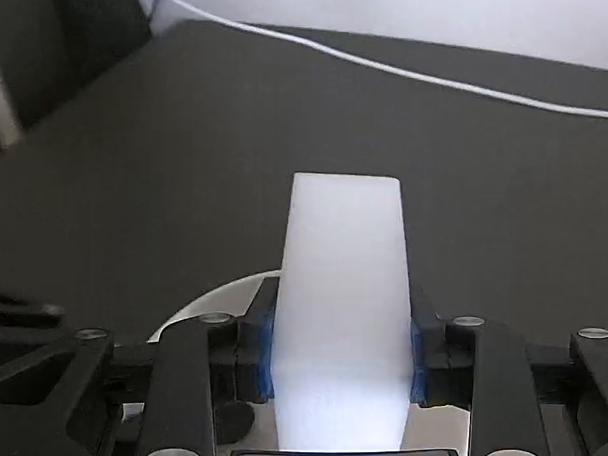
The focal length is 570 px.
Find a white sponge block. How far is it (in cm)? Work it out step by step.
Location: (342, 349)
Opposite edges: (276, 311), (410, 317)
Apparent span = sqrt((410 - 276)^2 + (317 - 311)^2) = 134 px
Physical span ≈ 2.6 cm
Distance from the camera = focal length * physical span / apparent span = 570 * 2.6 / 134 = 11.1 cm
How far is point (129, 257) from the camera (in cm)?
29.9
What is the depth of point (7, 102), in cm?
44.3
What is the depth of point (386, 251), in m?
0.12
